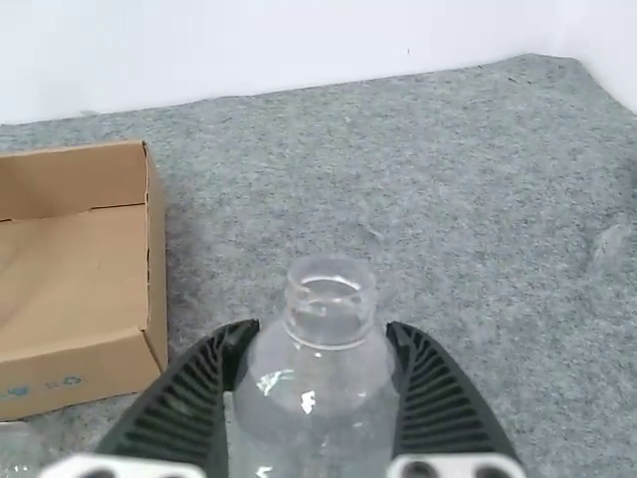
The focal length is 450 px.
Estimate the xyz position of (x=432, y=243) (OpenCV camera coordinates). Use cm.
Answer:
(7.8, 0.3, 33.5)

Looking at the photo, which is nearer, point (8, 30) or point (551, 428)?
point (551, 428)

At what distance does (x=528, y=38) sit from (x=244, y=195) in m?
0.417

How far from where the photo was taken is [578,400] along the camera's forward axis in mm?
257

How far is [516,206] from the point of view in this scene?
370 millimetres

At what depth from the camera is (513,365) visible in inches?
10.60

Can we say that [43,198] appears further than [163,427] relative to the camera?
Yes

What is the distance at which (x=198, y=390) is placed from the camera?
95mm

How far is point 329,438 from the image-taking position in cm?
10.4

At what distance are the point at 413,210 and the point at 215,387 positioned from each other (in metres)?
0.283

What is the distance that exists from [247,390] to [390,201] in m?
0.276

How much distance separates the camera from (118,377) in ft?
0.743

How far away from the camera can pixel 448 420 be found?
0.087 meters

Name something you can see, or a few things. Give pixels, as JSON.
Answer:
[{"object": "clear bottle", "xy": [318, 369]}]

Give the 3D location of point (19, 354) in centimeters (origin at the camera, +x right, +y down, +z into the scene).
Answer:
(-13.4, 5.0, 19.6)

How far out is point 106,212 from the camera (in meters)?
0.331

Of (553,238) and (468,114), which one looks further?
(468,114)

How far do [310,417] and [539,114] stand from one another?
46.8 cm
